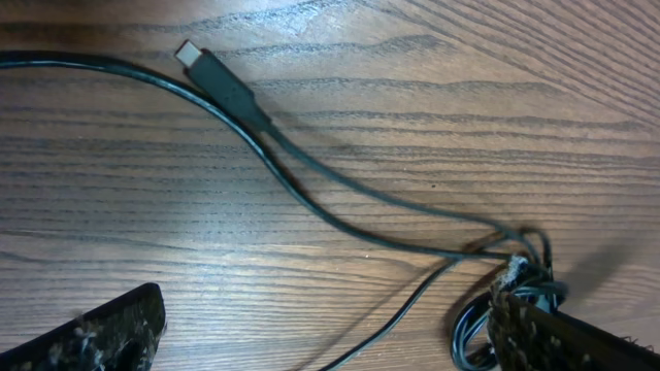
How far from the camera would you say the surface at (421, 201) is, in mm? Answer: 196 millimetres.
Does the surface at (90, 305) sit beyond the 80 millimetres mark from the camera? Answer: Yes.
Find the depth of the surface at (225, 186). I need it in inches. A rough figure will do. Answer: 6 inches.
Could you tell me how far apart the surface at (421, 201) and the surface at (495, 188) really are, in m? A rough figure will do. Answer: 0.05 metres.
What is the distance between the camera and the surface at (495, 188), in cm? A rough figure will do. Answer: 21 centimetres.
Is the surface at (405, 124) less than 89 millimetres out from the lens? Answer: No.
